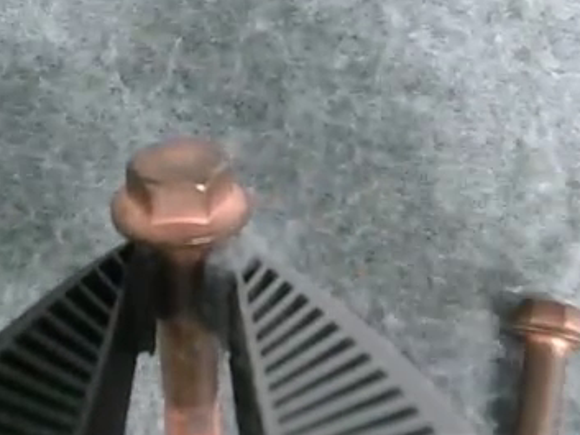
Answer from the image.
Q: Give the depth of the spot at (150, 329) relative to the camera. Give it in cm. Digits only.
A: 12.0
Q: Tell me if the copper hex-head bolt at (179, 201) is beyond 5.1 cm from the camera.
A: Yes.
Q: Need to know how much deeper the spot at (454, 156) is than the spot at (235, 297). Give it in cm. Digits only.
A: 10.5
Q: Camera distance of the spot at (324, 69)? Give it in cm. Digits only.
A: 21.8
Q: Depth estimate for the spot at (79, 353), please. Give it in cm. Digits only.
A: 10.3
